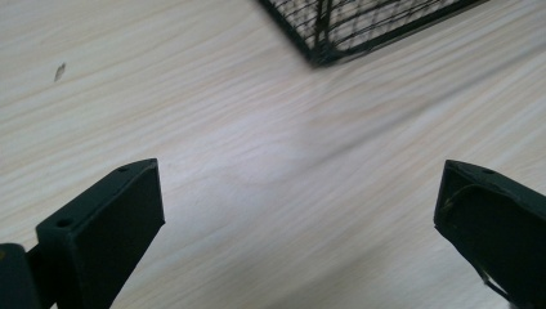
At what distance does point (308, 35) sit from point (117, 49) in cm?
13.5

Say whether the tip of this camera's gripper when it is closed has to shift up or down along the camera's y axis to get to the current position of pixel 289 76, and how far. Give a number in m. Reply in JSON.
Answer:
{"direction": "up", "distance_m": 0.056}

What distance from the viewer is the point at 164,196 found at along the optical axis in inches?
5.74

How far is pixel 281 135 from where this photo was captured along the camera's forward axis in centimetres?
15.7

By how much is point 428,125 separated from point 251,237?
0.112m

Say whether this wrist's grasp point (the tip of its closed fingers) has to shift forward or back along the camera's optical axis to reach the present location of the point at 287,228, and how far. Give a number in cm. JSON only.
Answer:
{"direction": "forward", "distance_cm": 2.0}

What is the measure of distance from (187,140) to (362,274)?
11.3 cm

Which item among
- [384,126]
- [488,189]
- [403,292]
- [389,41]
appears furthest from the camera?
[389,41]

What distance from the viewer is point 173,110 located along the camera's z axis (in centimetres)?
17.0

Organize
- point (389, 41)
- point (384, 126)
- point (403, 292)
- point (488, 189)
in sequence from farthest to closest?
point (389, 41)
point (384, 126)
point (403, 292)
point (488, 189)

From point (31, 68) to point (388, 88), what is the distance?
0.241m

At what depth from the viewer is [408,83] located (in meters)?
0.166

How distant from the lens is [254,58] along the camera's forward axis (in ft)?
0.604

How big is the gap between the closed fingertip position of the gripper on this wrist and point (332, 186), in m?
0.036

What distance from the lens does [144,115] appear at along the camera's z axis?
0.558 feet

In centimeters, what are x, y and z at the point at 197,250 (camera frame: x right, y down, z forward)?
(-3.6, 4.5, 13.2)

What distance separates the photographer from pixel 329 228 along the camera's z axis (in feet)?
0.434

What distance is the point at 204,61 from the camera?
0.611ft

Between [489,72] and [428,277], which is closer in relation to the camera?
[428,277]

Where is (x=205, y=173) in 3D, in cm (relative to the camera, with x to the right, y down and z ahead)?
(-3.6, 1.0, 15.0)

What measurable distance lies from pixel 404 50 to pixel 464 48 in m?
0.036

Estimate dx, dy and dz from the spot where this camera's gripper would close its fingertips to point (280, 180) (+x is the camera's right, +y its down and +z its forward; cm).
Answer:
(-0.6, 0.6, 3.1)

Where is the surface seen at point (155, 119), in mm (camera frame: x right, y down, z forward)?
(-71, -22, 168)

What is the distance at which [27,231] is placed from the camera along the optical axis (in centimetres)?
14.3

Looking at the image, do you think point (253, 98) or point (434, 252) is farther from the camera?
point (253, 98)

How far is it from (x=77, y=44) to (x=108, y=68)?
0.040 m
